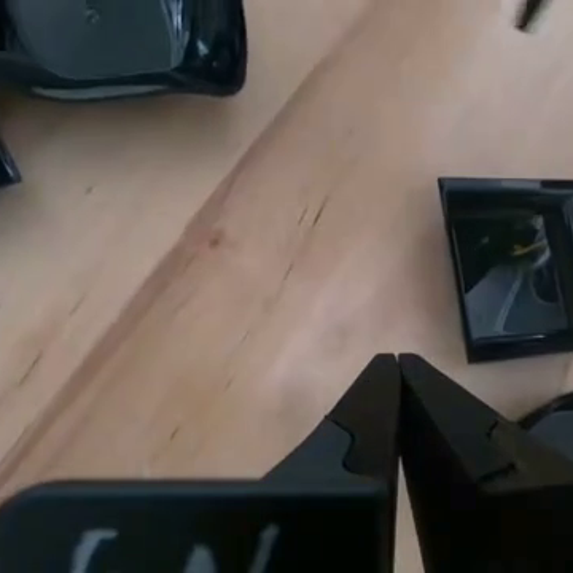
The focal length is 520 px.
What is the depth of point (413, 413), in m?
0.09
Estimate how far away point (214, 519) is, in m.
0.03
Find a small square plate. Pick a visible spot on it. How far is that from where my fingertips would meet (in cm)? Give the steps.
Where the fingertips would meet: pixel (400, 382), depth ~ 11.0 cm
Small square plate: pixel (537, 304), depth ~ 18.6 cm
Ahead = object depth - fingertip depth = 18.6 - 11.0 = 7.6 cm
Right of the fingertips ~ 5.6 cm
Down from the fingertips ~ -1.5 cm
Total distance = sqrt(ahead**2 + right**2 + down**2) = sqrt(7.6**2 + 5.6**2 + (-1.5)**2) = 9.6 cm
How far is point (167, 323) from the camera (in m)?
0.15
